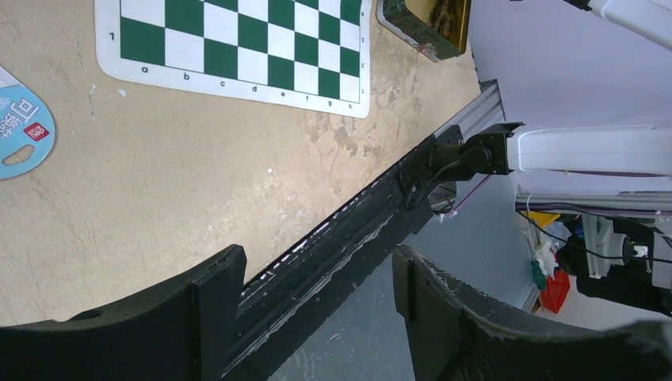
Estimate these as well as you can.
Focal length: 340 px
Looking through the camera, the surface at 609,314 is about 250.9cm away.
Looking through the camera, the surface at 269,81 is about 40.2cm away.
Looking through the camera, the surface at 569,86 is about 65.3cm away.
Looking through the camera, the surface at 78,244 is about 29.1cm away.
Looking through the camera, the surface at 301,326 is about 43.3cm away.
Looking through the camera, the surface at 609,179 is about 69.6cm away.
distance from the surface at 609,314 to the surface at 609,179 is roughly 249.4cm
